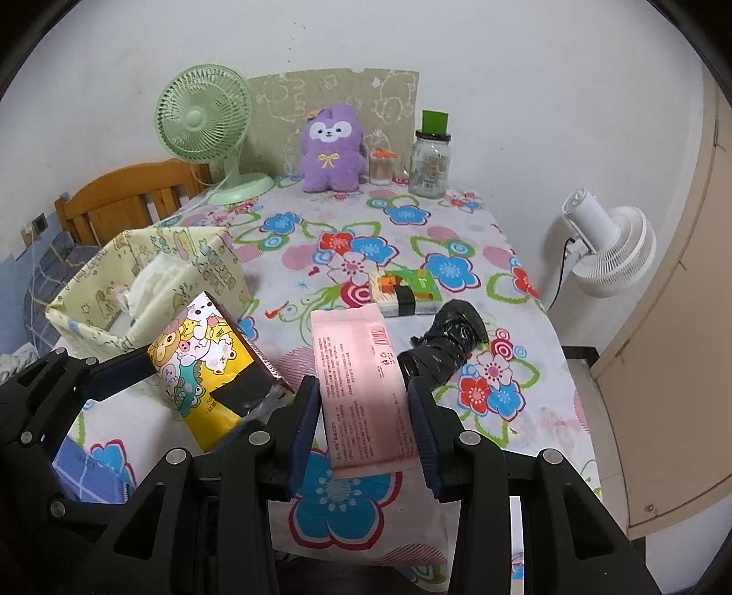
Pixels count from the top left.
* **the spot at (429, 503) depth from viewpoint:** 0.162m
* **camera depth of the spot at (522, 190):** 0.622m
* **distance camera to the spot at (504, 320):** 0.293m
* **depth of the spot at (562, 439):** 0.188m
